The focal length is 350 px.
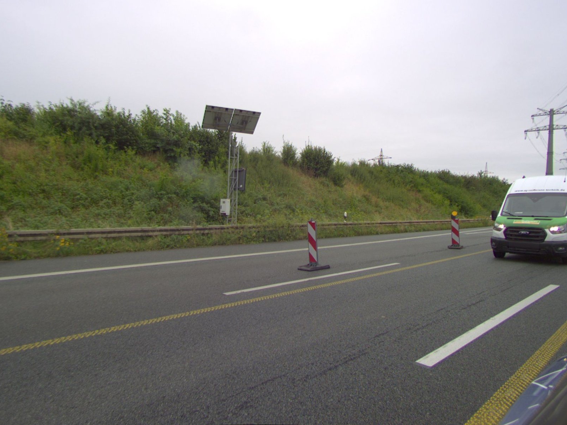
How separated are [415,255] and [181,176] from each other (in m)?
13.8

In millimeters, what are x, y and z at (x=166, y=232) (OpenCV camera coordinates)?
(-4424, 725, 13001)

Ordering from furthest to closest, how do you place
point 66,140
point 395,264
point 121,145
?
point 121,145, point 66,140, point 395,264

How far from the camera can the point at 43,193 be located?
48.6ft

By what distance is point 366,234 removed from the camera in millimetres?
20994

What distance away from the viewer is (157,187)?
17811 millimetres

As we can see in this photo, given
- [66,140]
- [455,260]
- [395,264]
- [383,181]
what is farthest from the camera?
[383,181]

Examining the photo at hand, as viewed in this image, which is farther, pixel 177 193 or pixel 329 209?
pixel 329 209

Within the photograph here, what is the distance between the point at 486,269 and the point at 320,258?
14.0 feet

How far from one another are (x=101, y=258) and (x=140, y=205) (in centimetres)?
668

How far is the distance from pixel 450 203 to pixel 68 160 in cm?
3764

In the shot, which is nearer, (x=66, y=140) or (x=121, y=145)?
(x=66, y=140)

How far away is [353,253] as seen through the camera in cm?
1194

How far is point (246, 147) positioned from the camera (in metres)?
27.7

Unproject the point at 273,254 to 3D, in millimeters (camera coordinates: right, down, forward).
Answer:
(-331, 1316, 11444)

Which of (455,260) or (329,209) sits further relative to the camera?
(329,209)

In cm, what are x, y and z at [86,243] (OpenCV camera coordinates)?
(-634, 95, 1098)

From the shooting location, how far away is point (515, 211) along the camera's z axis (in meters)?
11.7

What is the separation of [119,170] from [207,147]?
24.1 ft

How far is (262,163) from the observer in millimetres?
27916

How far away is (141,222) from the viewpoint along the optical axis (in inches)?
532

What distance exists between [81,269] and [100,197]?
8504 mm

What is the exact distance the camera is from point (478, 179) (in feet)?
207
